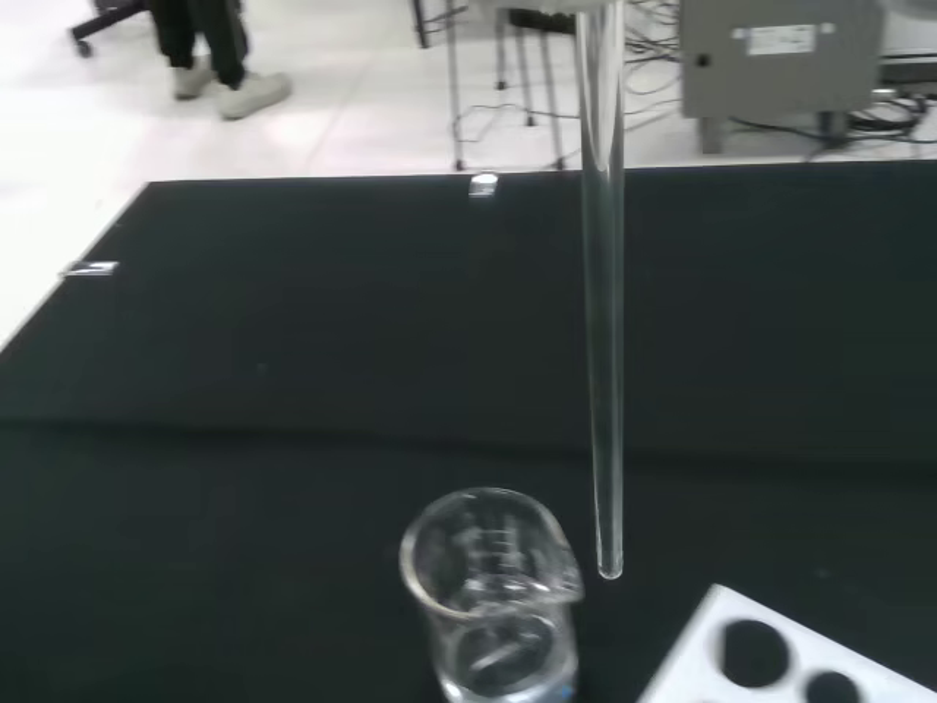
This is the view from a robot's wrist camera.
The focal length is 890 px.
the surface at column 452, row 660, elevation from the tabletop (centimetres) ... 5.7
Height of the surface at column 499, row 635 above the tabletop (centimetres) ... 7.2
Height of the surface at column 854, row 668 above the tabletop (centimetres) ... 8.9
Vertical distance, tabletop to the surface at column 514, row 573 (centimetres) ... 4.6
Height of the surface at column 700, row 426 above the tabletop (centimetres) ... 0.0
